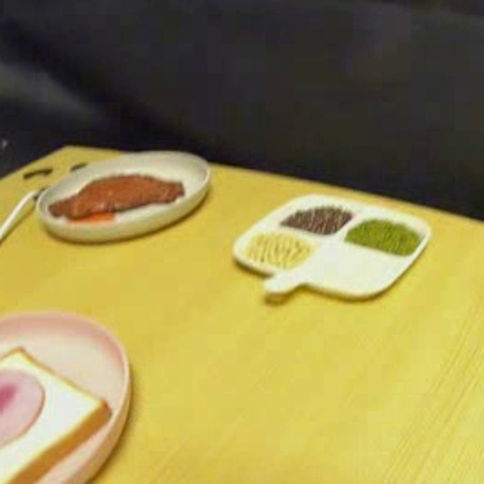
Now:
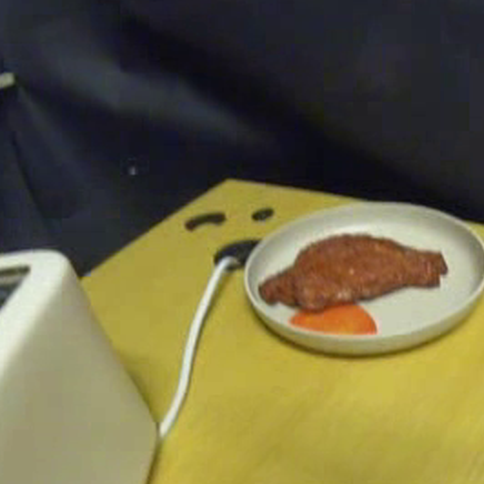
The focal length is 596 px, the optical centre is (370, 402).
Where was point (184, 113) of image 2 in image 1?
[41, 97]
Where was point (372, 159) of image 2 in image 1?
[161, 125]
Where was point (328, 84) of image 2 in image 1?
[133, 69]
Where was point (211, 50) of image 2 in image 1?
[61, 46]
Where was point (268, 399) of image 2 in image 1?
[31, 270]
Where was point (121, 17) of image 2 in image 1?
[4, 20]
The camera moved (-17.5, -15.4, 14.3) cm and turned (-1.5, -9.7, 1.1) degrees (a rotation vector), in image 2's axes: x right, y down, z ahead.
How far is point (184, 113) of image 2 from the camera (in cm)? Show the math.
Same point in image 1: (41, 97)
Lens distortion: too large to triangulate
Depth ≈ 63.9 cm
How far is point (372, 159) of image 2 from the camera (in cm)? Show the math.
Same point in image 1: (161, 125)
Lens distortion: too large to triangulate
Depth ≈ 58.3 cm
